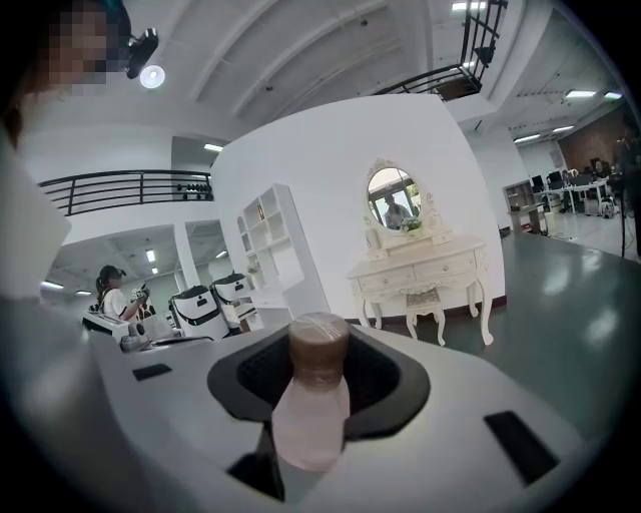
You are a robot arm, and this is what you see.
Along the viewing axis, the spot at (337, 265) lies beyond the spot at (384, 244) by 0.34 m.
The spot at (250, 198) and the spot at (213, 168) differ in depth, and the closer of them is the spot at (250, 198).
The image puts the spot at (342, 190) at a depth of 1.46 m.
